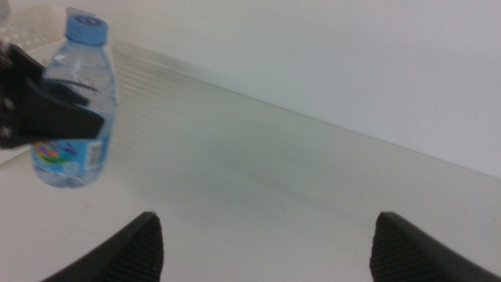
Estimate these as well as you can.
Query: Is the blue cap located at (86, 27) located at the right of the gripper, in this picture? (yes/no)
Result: No
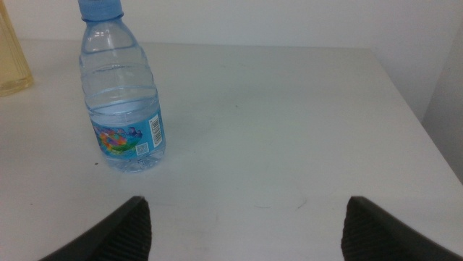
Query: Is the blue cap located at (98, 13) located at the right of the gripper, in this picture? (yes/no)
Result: No
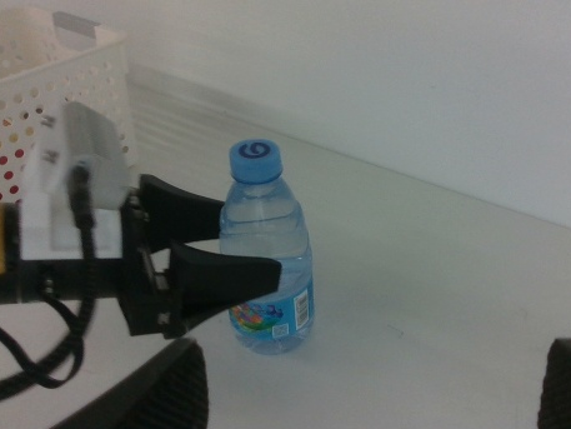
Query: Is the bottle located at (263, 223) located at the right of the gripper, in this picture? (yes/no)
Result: No
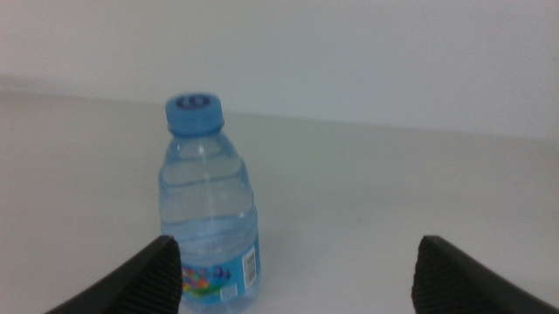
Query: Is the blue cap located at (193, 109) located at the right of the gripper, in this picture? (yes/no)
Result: No
